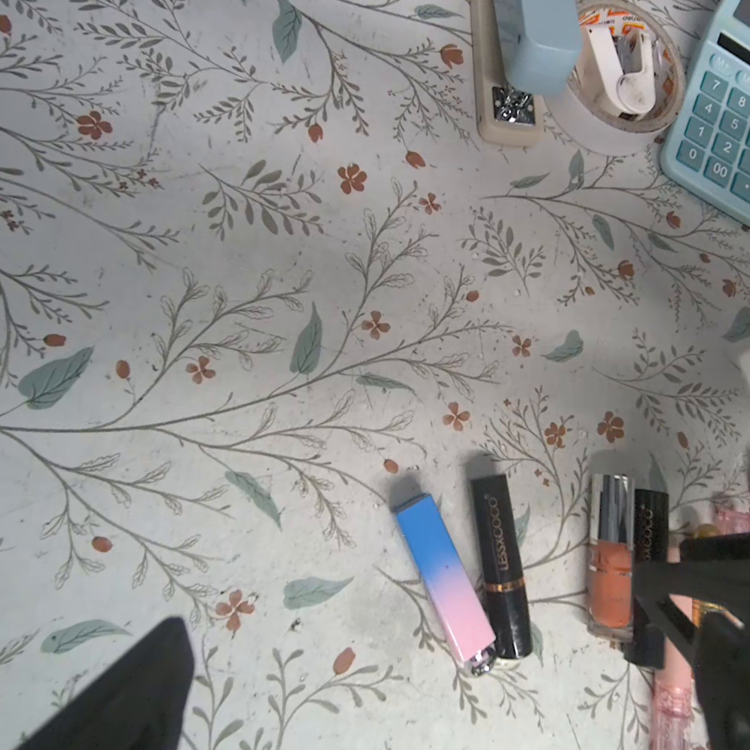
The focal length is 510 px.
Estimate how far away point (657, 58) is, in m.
0.329
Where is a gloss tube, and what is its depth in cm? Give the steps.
Position in the image: (421, 524)
Edge pixels: (409, 501), (486, 672)
Size in the image = sqrt((486 - 409)^2 + (672 - 501)^2) = 188 px
True size ≈ 8.1 cm
Distance = focal length * true size / size in the image = 510 * 8.1 / 188 = 22.0 cm
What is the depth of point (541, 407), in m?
0.281
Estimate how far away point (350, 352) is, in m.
0.260
